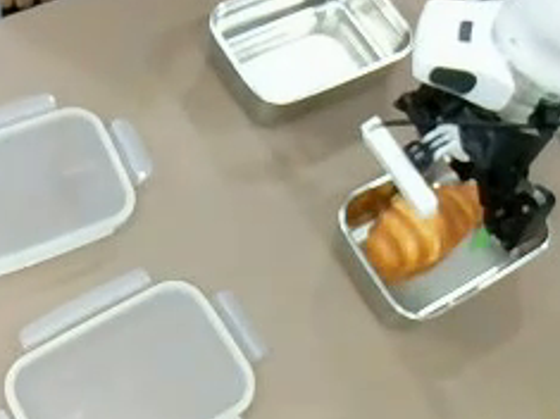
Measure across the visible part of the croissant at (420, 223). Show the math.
Physical size ≈ 6.8 cm
Edge pixels: (397, 196), (447, 254)
Apparent size = √((447 − 397)² + (254 − 196)²) = 77 px
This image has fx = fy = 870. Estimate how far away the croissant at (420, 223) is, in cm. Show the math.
Depth = focal length × physical size / apparent size = 870 × 6.8 / 77 = 76.8 cm
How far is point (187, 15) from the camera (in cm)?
86.2
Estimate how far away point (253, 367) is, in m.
0.722
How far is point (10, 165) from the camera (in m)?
0.765
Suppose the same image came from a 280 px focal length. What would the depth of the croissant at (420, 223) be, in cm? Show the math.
Depth = focal length × physical size / apparent size = 280 × 6.8 / 77 = 24.7 cm
